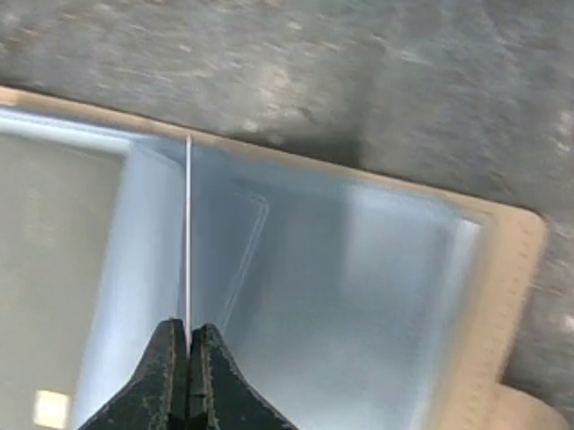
> Quick one: depth of the spot at pixel <95, 85> (meters)? Just the number.
0.192
> Quick one: depth of the spot at pixel <124, 174> (meters)? Just the number.
0.186
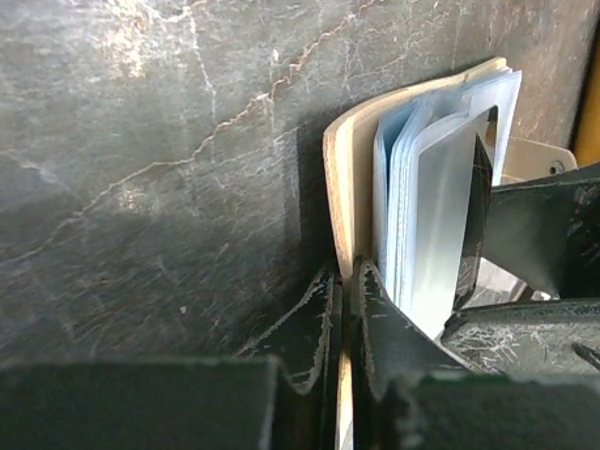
> Quick one: depth of the spot at pixel <545, 397> (meters)? Just the number.
0.031
> Quick one: depth of the spot at pixel <533, 30> (meters)? Just the number.
0.277
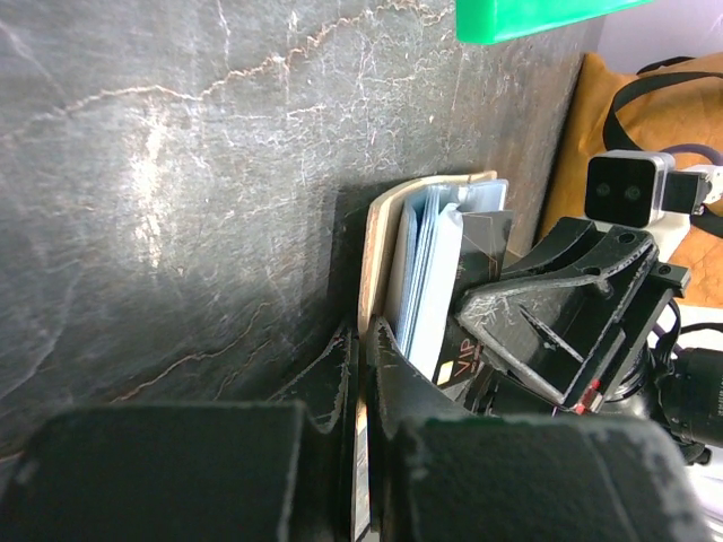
> Quick one: depth of the spot at pixel <374, 269> (meters)? Just the number.
0.138
> Quick one: depth of the spot at pixel <118, 217> (meters)? Just the number.
0.068
